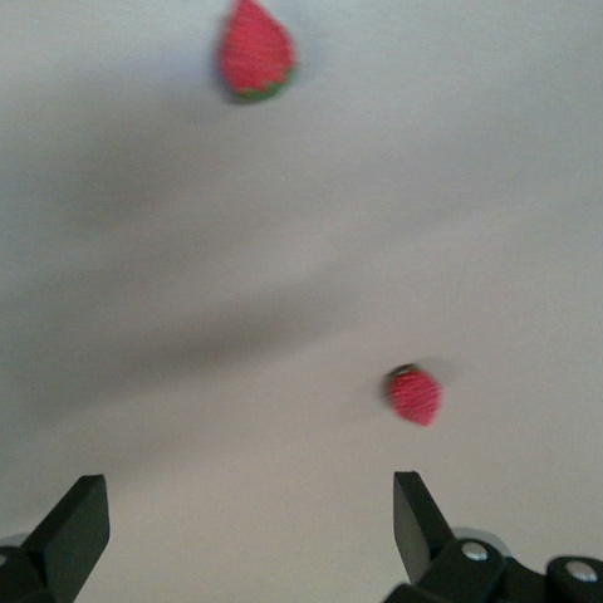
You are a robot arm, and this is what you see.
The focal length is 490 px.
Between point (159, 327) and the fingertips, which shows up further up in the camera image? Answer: point (159, 327)
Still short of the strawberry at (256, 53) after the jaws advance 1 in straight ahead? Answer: yep
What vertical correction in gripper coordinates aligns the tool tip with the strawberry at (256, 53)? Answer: up 6.2 in
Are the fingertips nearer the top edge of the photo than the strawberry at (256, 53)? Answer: nope
